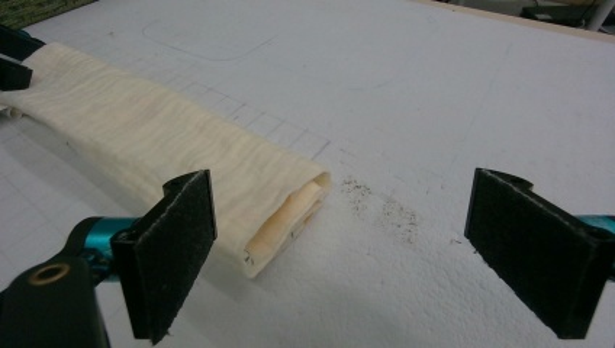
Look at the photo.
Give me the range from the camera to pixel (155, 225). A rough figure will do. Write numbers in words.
Sixty-eight millimetres
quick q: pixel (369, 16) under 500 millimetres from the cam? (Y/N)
Y
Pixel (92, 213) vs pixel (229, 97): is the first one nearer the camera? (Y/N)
Y
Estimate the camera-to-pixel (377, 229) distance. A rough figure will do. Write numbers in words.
One hundred sixty-seven millimetres
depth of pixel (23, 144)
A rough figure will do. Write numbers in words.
Two hundred twenty-two millimetres
